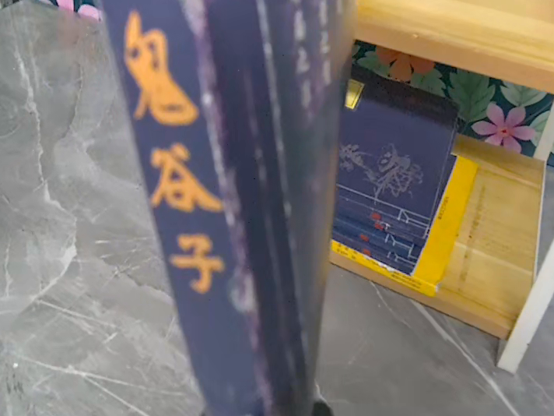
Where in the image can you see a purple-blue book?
(208,5)

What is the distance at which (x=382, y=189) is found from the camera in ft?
1.220

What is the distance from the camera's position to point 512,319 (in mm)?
371

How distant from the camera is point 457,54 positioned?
271mm

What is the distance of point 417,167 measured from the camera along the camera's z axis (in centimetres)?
38.9

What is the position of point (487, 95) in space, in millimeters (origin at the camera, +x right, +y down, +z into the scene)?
(228, -117, 568)

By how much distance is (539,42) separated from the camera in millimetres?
275

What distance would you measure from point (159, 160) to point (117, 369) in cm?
34.2

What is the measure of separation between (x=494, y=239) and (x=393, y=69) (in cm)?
24.6

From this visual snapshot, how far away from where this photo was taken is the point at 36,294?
0.396 meters

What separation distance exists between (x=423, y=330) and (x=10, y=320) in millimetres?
296

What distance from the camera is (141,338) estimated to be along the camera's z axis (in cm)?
38.0

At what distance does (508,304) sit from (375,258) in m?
0.094

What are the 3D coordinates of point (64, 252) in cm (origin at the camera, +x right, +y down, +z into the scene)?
(-16.9, 3.0, 42.5)

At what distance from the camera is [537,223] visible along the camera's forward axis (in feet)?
1.432
